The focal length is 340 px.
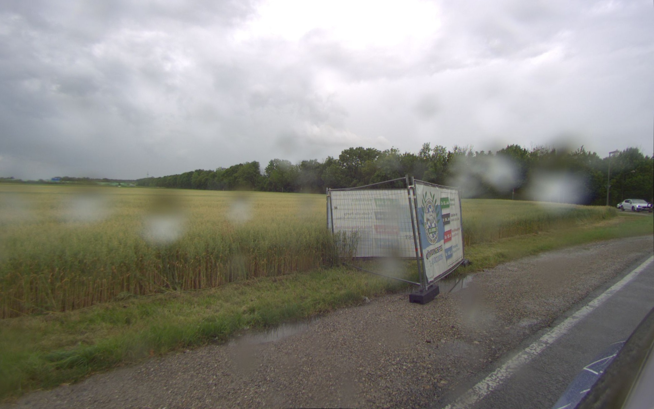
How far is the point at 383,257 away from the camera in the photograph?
30.5ft

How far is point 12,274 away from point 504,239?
15.2 meters

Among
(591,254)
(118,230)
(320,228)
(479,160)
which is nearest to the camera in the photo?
(118,230)

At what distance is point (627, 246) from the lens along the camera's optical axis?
37.8 ft

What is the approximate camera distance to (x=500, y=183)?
237 feet

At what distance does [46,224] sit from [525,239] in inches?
617

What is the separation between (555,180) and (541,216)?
5552 centimetres

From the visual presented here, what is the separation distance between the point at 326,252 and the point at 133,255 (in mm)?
4213

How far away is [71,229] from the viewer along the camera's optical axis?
20.9 feet

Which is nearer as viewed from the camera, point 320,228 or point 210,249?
point 210,249

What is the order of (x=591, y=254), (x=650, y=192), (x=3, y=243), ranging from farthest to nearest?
(x=650, y=192) → (x=591, y=254) → (x=3, y=243)

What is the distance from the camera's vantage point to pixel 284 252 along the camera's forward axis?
7826mm

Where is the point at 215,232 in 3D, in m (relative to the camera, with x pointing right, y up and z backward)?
(-2.25, -0.65, -7.11)

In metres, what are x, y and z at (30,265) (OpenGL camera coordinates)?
(-4.37, -0.93, -5.06)

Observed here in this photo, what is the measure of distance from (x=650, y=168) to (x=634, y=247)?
221 ft

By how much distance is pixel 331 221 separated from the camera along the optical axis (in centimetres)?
899

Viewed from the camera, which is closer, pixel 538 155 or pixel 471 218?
pixel 471 218

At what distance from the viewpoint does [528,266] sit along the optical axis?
8.44 m

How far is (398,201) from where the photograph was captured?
8717 millimetres

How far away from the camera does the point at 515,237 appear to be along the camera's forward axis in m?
14.6

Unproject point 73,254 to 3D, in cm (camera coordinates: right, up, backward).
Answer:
(-393, -81, -534)

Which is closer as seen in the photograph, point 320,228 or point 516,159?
point 320,228

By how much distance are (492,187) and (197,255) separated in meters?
75.6
